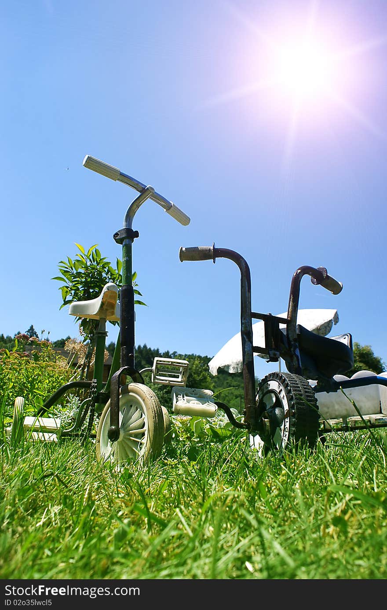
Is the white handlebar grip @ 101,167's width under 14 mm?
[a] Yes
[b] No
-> [b]
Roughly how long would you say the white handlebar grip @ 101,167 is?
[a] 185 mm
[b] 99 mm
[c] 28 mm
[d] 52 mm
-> [b]
